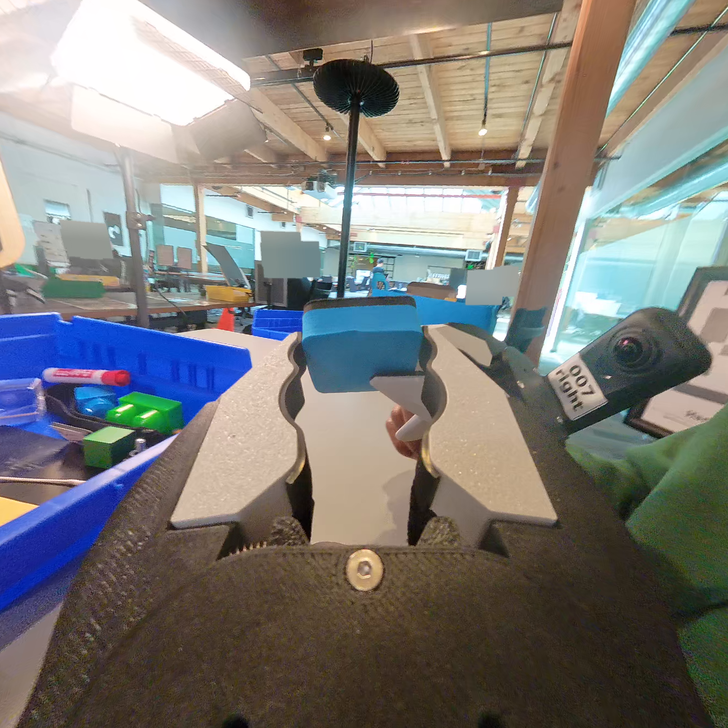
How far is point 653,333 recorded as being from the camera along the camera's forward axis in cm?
17.1

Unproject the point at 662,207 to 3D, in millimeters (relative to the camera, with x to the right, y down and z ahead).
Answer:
(3174, -1661, 3243)

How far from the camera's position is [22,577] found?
0.148m

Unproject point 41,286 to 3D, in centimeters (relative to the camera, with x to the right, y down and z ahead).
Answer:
(-173.1, -41.6, 163.8)

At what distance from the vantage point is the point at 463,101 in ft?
13.132

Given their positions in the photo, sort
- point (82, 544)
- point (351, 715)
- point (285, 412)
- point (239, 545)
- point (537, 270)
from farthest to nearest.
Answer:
point (537, 270) → point (82, 544) → point (285, 412) → point (239, 545) → point (351, 715)

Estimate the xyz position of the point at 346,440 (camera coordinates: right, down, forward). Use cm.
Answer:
(-2.0, 8.9, 35.4)

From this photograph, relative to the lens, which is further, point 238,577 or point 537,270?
point 537,270

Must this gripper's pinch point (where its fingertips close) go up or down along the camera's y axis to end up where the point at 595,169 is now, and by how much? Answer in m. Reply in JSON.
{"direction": "up", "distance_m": 3.086}

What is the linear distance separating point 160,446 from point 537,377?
0.927 feet

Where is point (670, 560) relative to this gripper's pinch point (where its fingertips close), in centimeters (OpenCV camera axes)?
(18.2, 13.3, 2.9)

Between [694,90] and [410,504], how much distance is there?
4691 mm

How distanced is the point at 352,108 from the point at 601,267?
14.512ft

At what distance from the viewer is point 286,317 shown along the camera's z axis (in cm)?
97.2

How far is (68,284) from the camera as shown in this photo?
1.777 m

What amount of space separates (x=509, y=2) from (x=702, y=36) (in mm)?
2715

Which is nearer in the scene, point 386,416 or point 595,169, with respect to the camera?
point 386,416

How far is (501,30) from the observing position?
2878mm

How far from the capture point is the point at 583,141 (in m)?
1.374

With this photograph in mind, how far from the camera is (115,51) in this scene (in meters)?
0.458

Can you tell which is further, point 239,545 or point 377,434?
point 377,434

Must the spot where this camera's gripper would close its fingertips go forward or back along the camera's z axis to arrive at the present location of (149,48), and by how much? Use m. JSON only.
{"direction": "forward", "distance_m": 0.244}

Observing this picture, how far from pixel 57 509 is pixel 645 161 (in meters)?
5.281

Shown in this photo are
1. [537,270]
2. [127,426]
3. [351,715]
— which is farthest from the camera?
[537,270]

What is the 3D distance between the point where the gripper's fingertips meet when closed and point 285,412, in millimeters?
75

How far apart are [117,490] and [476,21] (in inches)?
95.88

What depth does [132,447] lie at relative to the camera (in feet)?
0.898
